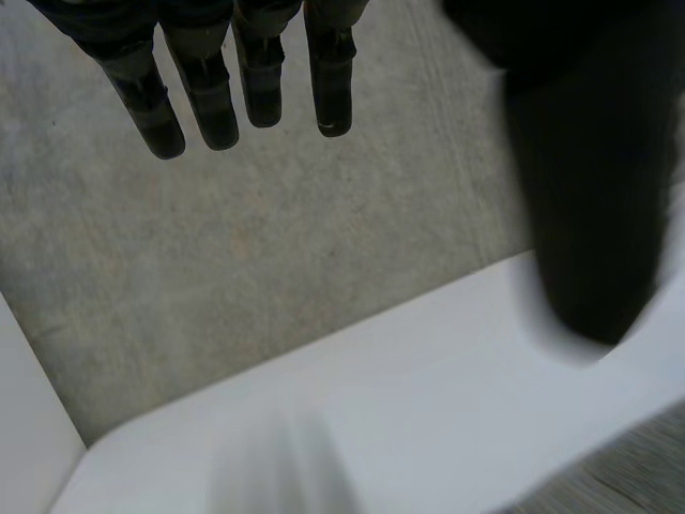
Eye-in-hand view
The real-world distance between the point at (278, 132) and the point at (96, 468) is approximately 16.4 inches.
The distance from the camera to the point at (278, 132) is 20.0 inches.
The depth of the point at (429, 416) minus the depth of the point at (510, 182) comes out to -10.5 inches.
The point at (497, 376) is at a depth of 13.8 inches.
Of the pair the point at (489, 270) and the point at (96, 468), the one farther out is the point at (489, 270).
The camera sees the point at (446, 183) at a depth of 22.5 inches.
